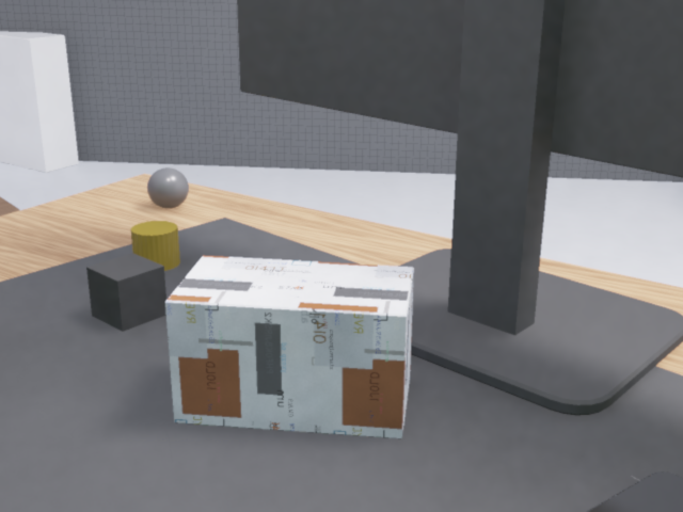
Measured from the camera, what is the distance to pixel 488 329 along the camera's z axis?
567 millimetres

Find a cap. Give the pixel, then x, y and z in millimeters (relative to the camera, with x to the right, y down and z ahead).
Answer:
(157, 242), at (-145, -11, 677)

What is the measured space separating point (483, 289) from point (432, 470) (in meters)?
0.165

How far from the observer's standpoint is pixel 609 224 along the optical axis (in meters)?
2.849

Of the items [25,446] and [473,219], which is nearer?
[25,446]

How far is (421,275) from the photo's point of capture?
2.147ft

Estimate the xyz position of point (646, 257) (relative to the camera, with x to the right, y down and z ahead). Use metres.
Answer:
(0.934, 0.005, 2.557)

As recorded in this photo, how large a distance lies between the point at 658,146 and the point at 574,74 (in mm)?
68

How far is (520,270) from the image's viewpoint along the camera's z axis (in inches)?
21.30

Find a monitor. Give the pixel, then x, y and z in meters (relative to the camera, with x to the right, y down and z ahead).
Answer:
(570, 98), at (0.141, -0.097, 0.514)

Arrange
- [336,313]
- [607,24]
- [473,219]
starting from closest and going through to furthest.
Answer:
[336,313], [607,24], [473,219]

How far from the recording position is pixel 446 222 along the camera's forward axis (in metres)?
2.859

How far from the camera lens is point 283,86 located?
681 millimetres

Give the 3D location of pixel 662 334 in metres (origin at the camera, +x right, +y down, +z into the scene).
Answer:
(0.215, 0.053, 0.559)

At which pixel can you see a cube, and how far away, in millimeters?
(127, 291), 580 millimeters

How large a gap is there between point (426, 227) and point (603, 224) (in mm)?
612

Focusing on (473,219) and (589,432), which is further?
(473,219)

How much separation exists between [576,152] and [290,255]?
28.3 cm

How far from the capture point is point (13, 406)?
0.494 m

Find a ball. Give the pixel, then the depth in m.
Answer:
[168,188], 0.817 m

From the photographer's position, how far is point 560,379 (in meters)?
0.503
